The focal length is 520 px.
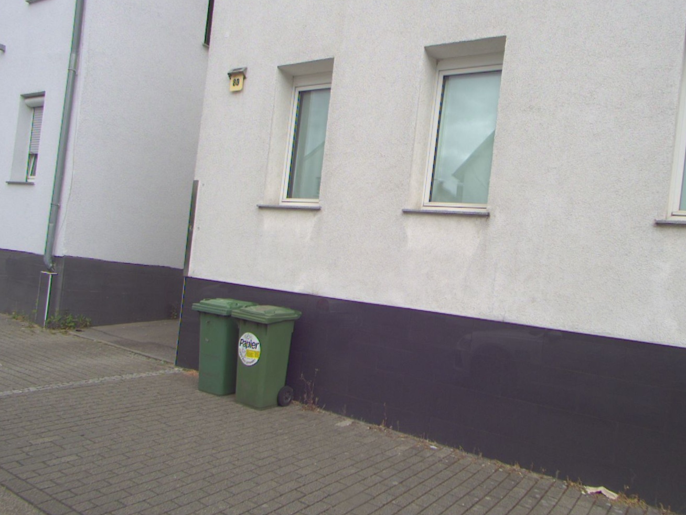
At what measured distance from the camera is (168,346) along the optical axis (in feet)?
25.4

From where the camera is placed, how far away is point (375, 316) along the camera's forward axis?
15.8 feet

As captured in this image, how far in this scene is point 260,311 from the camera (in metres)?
5.10

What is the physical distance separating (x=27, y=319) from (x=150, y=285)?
1841 millimetres

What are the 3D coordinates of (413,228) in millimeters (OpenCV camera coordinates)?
(652, -253, 4708)

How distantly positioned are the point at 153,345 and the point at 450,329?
196 inches

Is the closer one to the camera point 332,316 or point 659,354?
point 659,354

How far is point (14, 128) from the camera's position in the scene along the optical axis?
30.9 feet

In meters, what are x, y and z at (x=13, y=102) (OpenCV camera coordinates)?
(-5.52, -2.50, 9.54)

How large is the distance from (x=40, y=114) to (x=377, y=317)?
761cm

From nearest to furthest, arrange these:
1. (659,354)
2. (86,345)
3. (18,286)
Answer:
(659,354) < (86,345) < (18,286)

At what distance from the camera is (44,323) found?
8.11m

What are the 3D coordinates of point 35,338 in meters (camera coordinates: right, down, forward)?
(-4.17, 1.08, 7.51)

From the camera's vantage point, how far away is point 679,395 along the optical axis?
332 centimetres

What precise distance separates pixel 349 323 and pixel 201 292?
2137mm

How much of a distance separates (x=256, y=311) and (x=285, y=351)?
1.53ft

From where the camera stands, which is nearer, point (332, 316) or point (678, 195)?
point (678, 195)

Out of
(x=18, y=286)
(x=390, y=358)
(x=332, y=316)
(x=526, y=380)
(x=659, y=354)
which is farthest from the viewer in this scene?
(x=18, y=286)

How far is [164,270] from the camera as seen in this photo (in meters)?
9.58

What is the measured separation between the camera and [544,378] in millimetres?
3854

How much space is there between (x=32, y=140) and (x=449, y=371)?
27.7 feet

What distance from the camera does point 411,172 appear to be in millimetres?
4794
